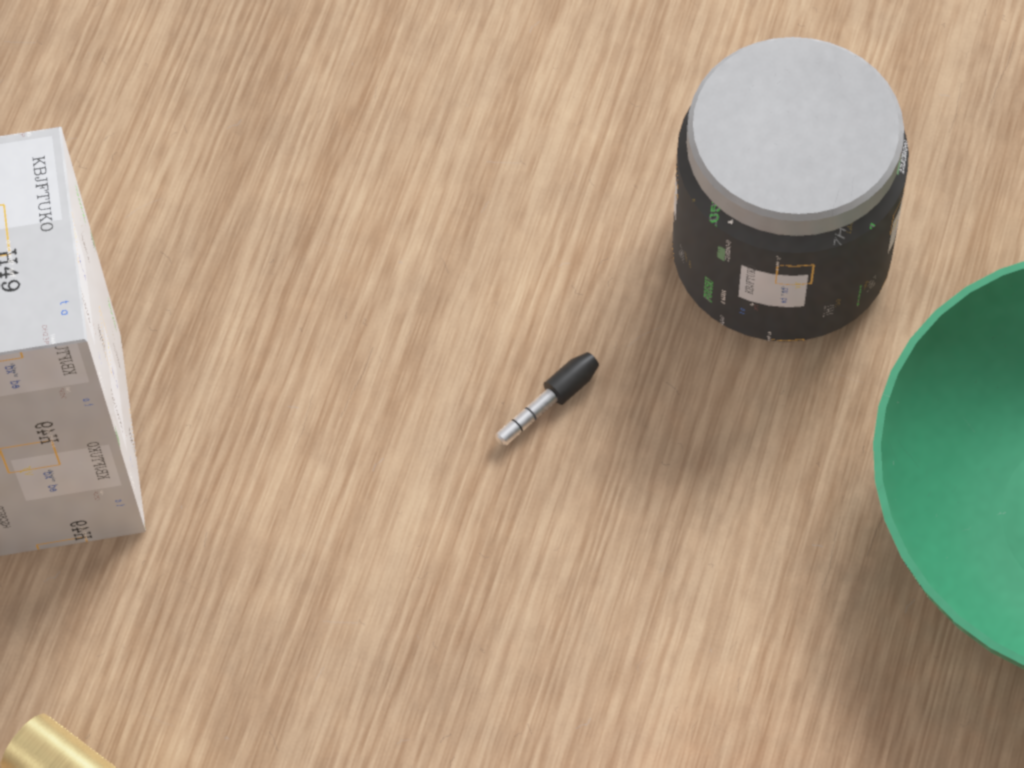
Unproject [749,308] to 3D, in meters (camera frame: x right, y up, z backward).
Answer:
(0.094, 0.030, -1.214)

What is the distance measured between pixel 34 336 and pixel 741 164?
0.917 feet

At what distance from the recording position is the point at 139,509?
1190mm

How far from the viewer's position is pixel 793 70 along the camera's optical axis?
1182mm

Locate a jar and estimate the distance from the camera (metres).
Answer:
(788,189), 1.158 metres

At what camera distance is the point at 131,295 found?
1.255m

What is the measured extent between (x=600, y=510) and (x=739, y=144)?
0.509 feet

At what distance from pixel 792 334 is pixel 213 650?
262 millimetres

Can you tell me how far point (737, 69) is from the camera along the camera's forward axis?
118.3 cm

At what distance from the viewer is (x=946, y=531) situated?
1185 mm

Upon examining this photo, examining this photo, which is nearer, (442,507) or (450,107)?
(442,507)

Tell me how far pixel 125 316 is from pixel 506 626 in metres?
0.208

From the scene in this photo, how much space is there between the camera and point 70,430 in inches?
44.09

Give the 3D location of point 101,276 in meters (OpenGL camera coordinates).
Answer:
(-0.159, 0.042, -1.189)

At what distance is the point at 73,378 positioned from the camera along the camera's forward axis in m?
1.086

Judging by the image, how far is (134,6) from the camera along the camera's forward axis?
132.0 centimetres

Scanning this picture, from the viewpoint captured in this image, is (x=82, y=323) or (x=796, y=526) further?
(x=796, y=526)

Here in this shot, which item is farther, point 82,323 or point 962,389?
point 962,389
